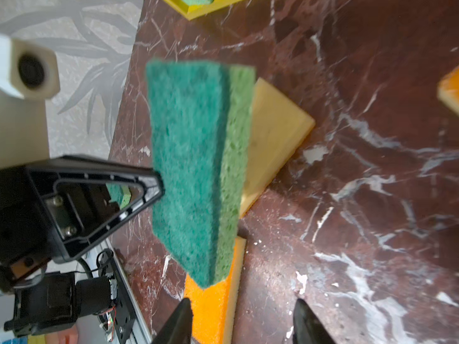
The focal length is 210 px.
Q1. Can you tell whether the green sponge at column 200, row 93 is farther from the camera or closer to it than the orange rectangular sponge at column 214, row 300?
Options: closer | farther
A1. closer

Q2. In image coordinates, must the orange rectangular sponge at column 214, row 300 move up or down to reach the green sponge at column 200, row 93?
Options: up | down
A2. up

